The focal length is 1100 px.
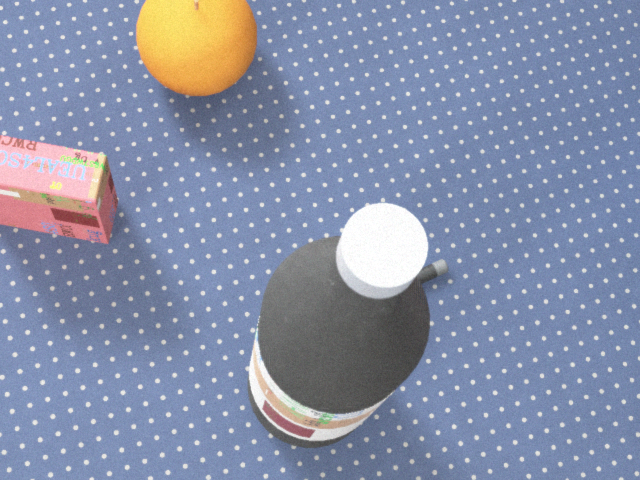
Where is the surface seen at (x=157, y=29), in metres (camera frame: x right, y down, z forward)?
(-0.097, -0.126, 0.659)

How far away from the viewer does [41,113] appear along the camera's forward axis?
702 mm

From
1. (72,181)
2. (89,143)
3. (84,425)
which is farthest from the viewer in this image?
(89,143)

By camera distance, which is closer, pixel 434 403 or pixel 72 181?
pixel 72 181

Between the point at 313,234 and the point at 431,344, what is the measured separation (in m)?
0.101

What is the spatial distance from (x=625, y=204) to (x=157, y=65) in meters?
0.314

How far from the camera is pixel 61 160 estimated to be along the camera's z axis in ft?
1.996

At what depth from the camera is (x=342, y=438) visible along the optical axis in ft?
2.142

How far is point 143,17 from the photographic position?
0.669m

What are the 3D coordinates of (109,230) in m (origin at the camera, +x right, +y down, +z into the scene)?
(-0.129, -0.006, 0.675)

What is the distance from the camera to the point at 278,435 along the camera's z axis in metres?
0.644

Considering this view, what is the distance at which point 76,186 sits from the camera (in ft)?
1.985

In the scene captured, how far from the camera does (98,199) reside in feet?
2.010

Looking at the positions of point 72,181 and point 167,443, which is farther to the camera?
point 167,443

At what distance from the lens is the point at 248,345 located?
0.672 m

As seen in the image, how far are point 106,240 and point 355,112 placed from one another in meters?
0.181

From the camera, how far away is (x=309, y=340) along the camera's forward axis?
45.6 cm

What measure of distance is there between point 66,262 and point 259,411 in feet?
0.505

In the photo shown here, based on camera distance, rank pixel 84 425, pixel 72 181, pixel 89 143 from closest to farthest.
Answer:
pixel 72 181 → pixel 84 425 → pixel 89 143

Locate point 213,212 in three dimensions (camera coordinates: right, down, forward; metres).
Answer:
(-0.067, -0.017, 0.694)

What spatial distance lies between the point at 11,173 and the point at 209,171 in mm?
139

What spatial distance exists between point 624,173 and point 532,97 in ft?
0.258
